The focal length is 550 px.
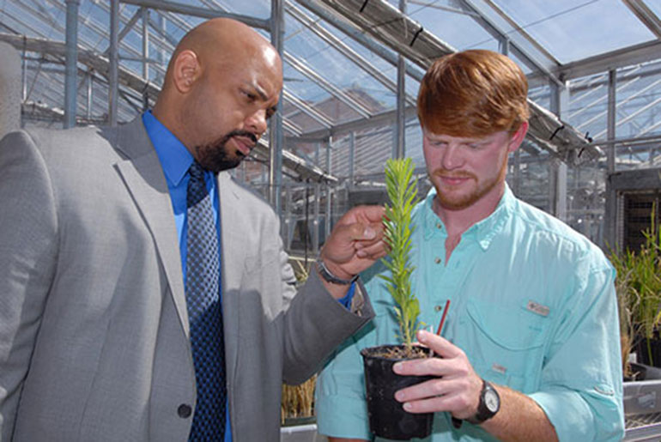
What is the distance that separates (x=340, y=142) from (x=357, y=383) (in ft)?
26.5

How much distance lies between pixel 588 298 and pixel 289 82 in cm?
744

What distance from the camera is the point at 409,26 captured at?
19.7 feet

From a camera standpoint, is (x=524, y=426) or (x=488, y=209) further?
(x=488, y=209)

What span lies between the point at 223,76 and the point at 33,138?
402 millimetres

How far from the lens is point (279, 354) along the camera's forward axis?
1.30m

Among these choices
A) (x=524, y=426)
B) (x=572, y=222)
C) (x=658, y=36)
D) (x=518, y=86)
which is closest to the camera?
(x=524, y=426)

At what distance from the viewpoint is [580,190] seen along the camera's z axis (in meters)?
7.55

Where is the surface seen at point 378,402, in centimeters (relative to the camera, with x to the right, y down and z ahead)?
(7, 27, 83)

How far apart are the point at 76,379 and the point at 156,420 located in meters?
0.17

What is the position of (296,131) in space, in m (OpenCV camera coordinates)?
(-0.56, -1.48, 9.08)

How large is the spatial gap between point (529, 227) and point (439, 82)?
0.36 meters

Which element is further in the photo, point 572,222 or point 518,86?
point 572,222

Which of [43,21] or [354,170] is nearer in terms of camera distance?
[43,21]

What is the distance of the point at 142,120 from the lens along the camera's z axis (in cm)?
126

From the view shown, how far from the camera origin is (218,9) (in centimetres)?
673

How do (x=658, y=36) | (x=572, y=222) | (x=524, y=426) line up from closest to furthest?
(x=524, y=426), (x=658, y=36), (x=572, y=222)

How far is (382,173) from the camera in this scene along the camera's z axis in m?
8.09

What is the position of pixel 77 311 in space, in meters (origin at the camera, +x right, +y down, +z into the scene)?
(-0.47, 0.17, 1.02)

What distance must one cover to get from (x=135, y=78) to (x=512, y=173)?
4935mm

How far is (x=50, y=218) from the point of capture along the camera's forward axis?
1002 millimetres

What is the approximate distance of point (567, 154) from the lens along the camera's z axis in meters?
7.57

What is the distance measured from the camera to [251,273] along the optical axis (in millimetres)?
1267
